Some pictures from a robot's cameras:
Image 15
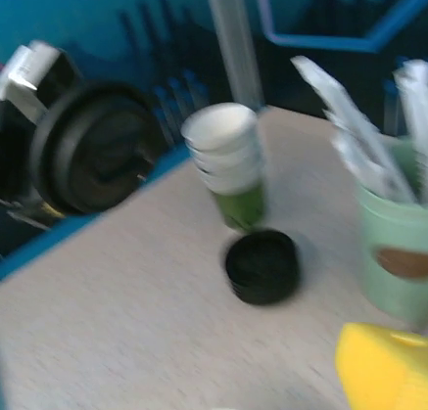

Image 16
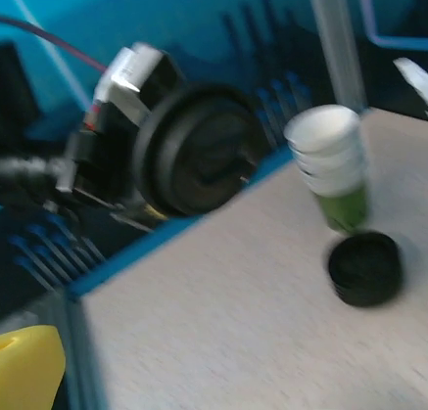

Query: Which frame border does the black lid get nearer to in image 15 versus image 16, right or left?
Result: left
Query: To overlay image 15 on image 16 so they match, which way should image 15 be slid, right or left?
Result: right
